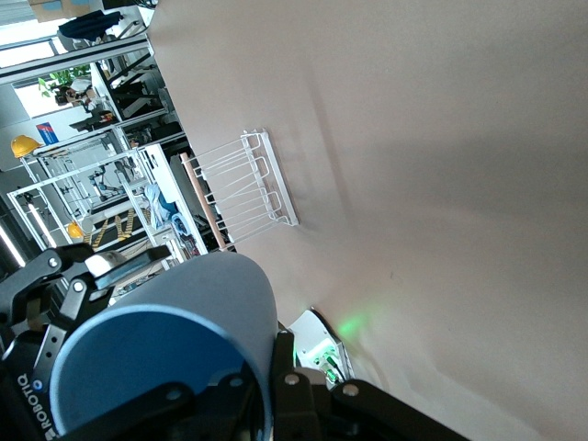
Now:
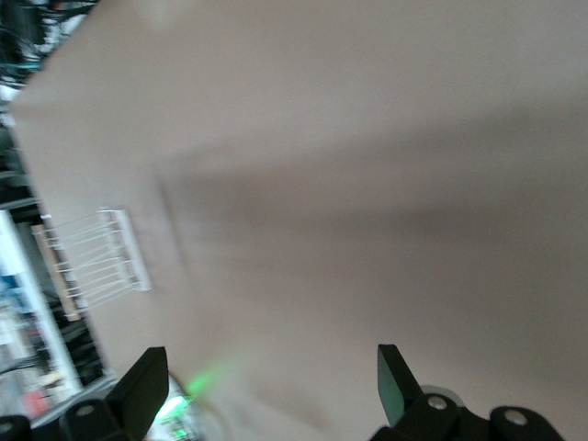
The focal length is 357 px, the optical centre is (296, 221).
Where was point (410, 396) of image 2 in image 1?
on the gripper
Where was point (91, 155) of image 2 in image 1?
[229, 70]
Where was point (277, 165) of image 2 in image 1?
[553, 18]
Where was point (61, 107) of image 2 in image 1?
[194, 16]
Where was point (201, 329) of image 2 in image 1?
[360, 275]
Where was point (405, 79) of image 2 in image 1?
out of view
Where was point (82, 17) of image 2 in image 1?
out of view
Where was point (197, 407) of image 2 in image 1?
[345, 351]
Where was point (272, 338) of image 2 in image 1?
[474, 304]
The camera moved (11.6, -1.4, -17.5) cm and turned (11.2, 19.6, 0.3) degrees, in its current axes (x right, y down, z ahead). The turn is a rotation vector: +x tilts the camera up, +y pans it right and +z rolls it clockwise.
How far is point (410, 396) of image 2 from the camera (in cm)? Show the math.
In image 1: it moves with the camera, so can't triangulate
Depth ≈ 11.2 cm
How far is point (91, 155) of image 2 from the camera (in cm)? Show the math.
In image 1: (229, 70)
Lens distortion: small
Without the rotation = (229, 70) rotated by (-11.2, -19.6, -0.3) degrees = (97, 134)
Parallax in y = 134 - 155 = -21 px
Pixels from centre = 134 - 221 = -87 px
Depth = (focal length * move down - pixels from centre * move ahead) / parallax = (357 * (-1.4) - (-87) * (-17.5)) / (-21) = (-499.8 - 1522.5) / (-21) = -2022.3 / (-21) = 96.3 cm
